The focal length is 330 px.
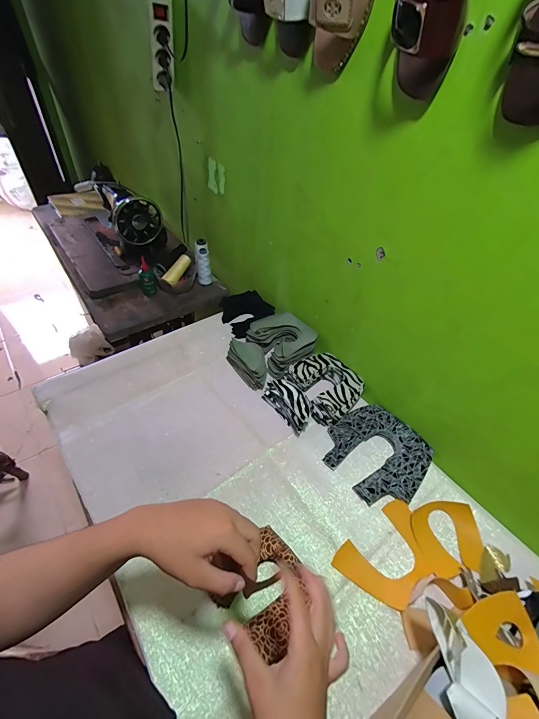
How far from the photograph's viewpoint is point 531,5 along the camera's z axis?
1.048ft

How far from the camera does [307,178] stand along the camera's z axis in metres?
0.68

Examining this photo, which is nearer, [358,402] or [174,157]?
[358,402]

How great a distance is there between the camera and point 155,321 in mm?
953

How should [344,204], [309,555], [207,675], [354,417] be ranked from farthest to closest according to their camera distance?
[354,417]
[344,204]
[309,555]
[207,675]

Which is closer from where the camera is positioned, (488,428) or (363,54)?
(363,54)

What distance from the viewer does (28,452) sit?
4.760 ft

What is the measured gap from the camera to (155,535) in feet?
1.04

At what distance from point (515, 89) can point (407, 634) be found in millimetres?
718

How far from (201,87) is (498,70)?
0.79 meters

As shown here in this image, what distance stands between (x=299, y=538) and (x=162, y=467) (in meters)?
0.30

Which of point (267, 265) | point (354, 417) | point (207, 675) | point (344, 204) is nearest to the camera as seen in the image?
point (207, 675)

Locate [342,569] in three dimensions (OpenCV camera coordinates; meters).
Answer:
(0.121, 0.348, 0.545)

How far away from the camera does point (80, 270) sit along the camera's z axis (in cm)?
107.7

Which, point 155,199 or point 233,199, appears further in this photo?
point 155,199

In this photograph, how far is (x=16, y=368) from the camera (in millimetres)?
1897

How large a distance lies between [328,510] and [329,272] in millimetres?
485

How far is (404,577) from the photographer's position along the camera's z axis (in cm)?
53.8

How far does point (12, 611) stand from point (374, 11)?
0.82m

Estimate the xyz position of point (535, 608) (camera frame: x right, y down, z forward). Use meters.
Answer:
(0.400, 0.375, 0.496)

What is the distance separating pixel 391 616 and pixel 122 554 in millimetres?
436

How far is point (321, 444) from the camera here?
0.70 metres

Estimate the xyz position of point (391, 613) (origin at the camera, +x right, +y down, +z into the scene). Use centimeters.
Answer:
(19.0, 39.4, 51.1)
